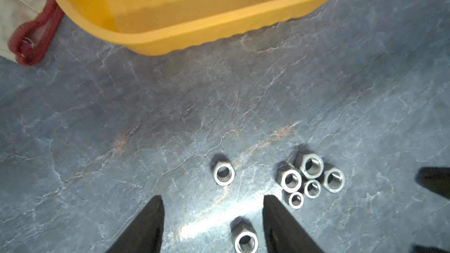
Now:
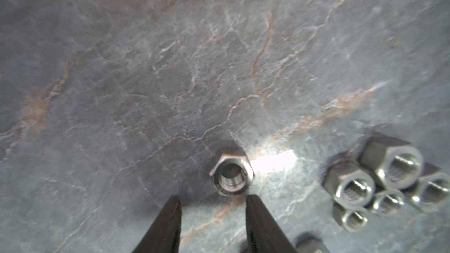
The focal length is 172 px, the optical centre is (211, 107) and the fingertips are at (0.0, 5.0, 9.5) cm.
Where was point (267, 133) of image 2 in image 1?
[241, 150]
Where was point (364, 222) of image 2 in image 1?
[302, 202]
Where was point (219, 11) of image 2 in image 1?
[214, 91]
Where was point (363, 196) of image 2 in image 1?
[297, 185]
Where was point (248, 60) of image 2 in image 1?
[229, 113]
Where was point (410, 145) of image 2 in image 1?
[314, 153]
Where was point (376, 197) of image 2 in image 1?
[305, 184]
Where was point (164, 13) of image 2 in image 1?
[188, 93]
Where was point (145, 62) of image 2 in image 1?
[178, 115]
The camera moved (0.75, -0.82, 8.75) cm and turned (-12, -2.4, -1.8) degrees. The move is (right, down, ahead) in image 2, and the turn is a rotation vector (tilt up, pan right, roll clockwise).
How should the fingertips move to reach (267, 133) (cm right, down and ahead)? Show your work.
Match in image 1: (241, 150)
Lens distortion: small
Without the rotation = (241, 150) rotated by (12, 2.4, 1.8) degrees = (247, 114)
Parallax in x = 247 - 267 = -20 px
Pixels from centre = 247 - 211 = 36 px
Depth = (focal length × move right - pixels from centre × move ahead) / parallax = (172 × 0.75 - 36 × 8.75) / (-20) = (129 - 315) / (-20) = -186 / (-20) = 9.3 cm
Right of the camera = (x - centre x) × depth / focal length = (267 - 211) × 9.3 / 172 = 3.0 cm
Down from the camera = (y - centre y) × depth / focal length = (133 - 107) × 9.3 / 172 = 1.4 cm
From the fingertips = (right, down, depth) - fingertips = (3.0, 1.4, 9.3) - (0.0, 5.0, 9.5) = (3.0, -3.6, -0.2) cm
Between the fingers? no
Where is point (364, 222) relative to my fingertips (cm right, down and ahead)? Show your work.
Match in image 1: (302, 202)
Lens distortion: small
Without the rotation = (302, 202) rotated by (12, 2.4, 1.8) degrees = (301, 163)
Parallax in x = 301 - 364 = -63 px
Pixels from centre = 301 - 211 = 90 px
Depth = (focal length × move right - pixels from centre × move ahead) / parallax = (172 × 0.75 - 90 × 8.75) / (-63) = (129 - 787.5) / (-63) = -658.5 / (-63) = 10.5 cm
Right of the camera ≈ 9.4 cm
Down from the camera ≈ 6.7 cm
From the fingertips = (right, down, depth) - fingertips = (9.4, 6.7, 10.5) - (0.0, 5.0, 9.5) = (9.4, 1.7, 1.0) cm
Between the fingers? no
